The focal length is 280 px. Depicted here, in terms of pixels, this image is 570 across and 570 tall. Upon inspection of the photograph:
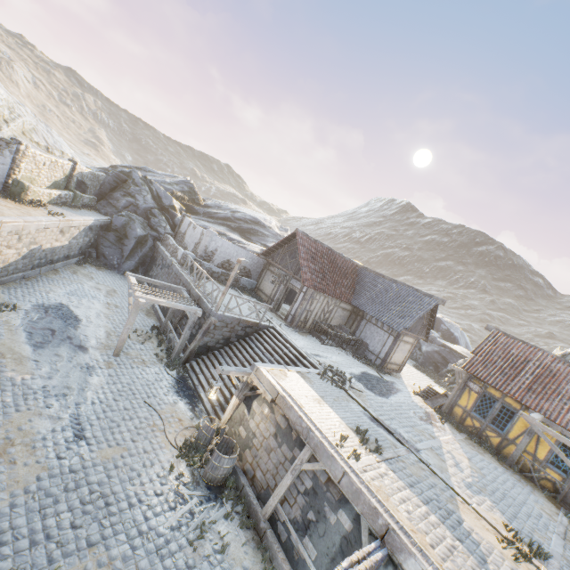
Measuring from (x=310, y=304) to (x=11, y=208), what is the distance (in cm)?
1721

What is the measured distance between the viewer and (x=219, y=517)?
326 inches

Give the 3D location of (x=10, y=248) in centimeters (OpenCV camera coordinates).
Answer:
(-1305, -176, 1354)

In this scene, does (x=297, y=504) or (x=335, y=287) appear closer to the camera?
(x=297, y=504)

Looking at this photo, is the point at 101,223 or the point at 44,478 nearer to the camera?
the point at 44,478

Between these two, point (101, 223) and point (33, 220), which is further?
point (101, 223)

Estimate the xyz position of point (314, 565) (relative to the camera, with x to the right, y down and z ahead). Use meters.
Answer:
(0.76, 7.11, 7.23)

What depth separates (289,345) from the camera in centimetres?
1572

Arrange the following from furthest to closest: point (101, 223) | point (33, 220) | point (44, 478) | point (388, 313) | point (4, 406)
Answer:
point (101, 223)
point (388, 313)
point (33, 220)
point (4, 406)
point (44, 478)

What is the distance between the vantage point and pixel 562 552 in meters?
8.77

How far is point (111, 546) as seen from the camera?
652 cm

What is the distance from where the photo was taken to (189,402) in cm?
1238

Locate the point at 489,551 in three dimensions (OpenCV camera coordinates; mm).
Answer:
(5180, 6760, 7223)

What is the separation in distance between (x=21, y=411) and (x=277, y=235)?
31.7m

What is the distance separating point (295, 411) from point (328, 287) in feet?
38.3

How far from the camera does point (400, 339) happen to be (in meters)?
19.2

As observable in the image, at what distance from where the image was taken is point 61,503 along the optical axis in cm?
683

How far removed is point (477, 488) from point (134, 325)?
57.0 ft

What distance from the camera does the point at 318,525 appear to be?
7562mm

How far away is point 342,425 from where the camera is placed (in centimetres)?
984

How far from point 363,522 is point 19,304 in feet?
53.5

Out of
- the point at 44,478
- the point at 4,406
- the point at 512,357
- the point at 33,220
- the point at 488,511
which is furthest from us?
the point at 512,357

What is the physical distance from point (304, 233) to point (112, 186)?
18871mm
